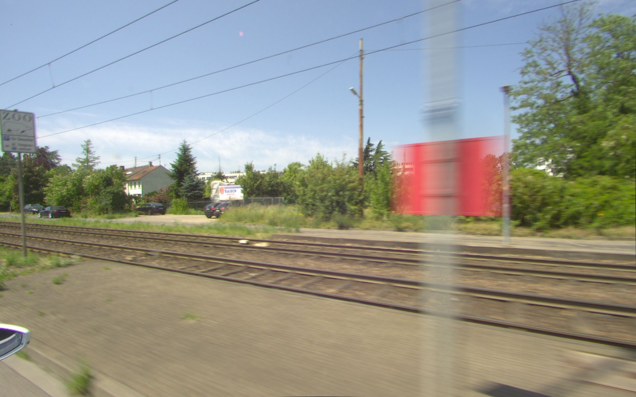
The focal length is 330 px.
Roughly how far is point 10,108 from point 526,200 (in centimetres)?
1758

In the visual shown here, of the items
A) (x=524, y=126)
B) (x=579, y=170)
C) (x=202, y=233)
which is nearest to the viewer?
(x=202, y=233)

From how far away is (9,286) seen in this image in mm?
5667

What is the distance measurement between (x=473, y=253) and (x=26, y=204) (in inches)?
2581

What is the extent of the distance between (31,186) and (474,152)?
6811cm

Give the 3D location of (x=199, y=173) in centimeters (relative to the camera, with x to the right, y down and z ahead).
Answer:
(-1650, -411, 4503)

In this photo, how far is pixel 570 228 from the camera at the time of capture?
14.0m

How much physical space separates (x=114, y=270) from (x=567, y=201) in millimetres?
16608

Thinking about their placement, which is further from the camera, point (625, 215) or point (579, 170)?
point (579, 170)

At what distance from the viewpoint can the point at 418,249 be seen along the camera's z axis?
9868 mm

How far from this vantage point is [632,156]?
1748 cm

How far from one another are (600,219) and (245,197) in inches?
1099

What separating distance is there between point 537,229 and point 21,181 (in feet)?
218

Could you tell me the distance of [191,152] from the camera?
146 feet

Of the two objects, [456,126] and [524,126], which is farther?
[524,126]

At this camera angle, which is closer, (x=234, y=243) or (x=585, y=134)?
(x=234, y=243)

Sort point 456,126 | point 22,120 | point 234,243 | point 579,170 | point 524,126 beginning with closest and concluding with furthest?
point 456,126
point 22,120
point 234,243
point 579,170
point 524,126

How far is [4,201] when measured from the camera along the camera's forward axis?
56.9m

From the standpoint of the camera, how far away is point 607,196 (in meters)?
13.8

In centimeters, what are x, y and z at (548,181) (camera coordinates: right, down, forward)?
(1023, -100, 1444)

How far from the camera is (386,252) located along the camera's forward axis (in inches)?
387

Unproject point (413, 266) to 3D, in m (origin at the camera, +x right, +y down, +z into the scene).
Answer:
(2.30, 1.44, 7.91)

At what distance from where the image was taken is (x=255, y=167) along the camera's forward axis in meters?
34.3
